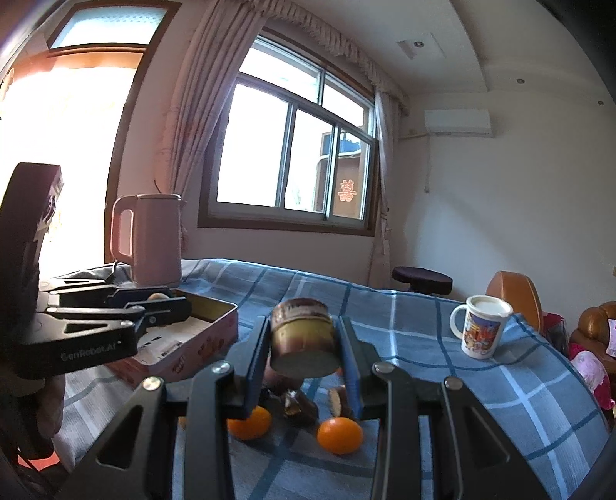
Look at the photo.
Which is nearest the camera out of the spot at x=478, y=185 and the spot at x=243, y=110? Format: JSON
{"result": "spot at x=243, y=110"}

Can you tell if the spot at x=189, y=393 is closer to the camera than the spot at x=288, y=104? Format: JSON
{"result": true}

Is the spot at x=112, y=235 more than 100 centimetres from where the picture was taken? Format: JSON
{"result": false}

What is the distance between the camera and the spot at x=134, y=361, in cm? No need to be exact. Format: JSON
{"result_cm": 18}

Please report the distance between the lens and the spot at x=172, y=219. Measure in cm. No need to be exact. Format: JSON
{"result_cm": 50}

